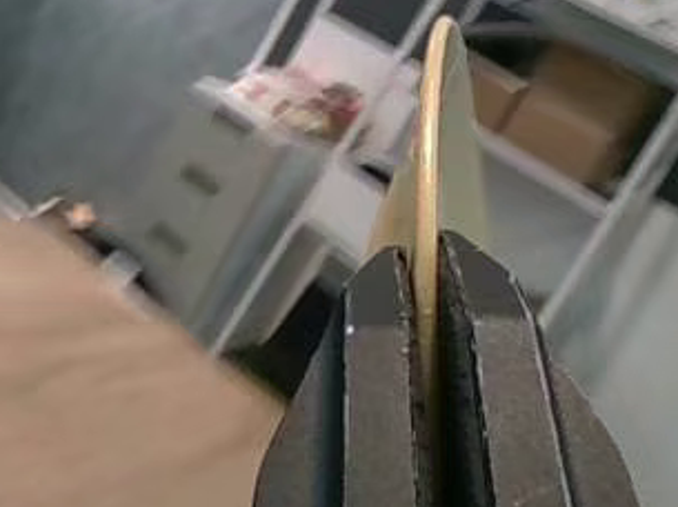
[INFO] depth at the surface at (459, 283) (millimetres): 91
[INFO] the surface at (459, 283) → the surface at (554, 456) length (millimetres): 22
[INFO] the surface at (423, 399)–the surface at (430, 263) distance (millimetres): 20
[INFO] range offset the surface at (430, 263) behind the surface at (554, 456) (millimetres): 26
